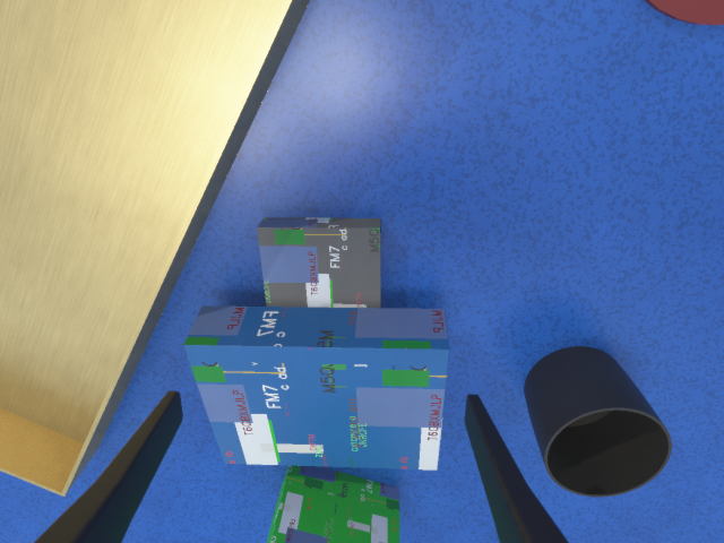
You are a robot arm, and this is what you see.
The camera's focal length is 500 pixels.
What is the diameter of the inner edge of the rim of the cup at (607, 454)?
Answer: 6 cm
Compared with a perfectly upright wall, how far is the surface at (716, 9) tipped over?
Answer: 90°
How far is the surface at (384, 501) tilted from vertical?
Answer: 0°
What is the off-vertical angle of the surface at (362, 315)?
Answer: 10°
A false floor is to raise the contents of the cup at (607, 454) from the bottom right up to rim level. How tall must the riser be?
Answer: 5 cm
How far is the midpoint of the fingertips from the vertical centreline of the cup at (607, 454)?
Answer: 15 cm
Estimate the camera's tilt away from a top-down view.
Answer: 27°
